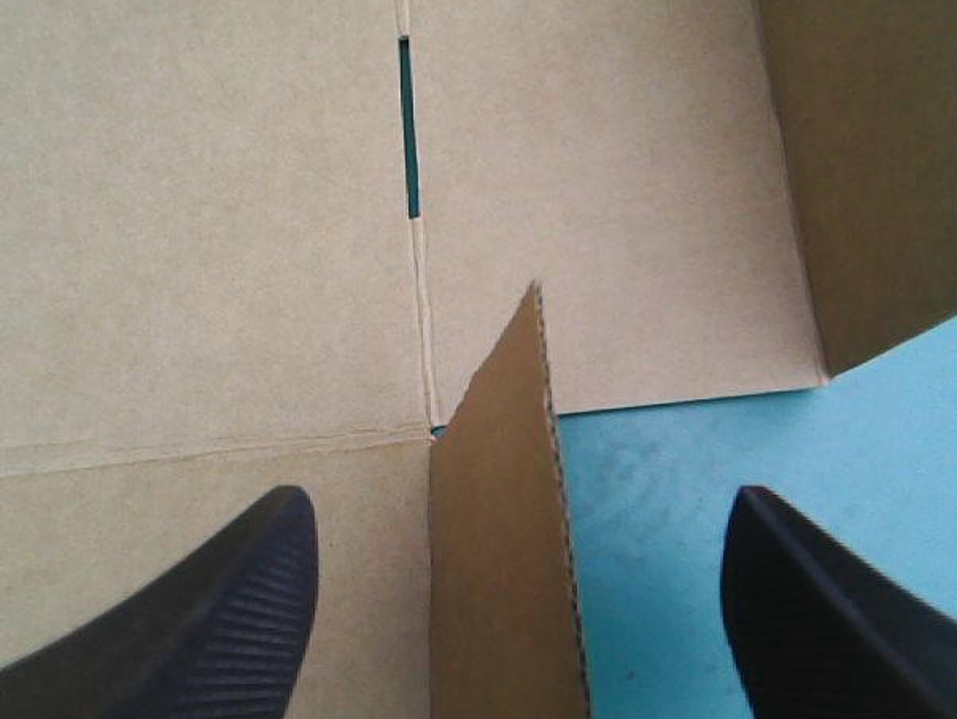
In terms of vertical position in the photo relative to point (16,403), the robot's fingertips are further down.
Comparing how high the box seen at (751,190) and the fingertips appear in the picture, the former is higher.
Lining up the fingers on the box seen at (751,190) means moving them 2.7 in to the right and 1.3 in up.
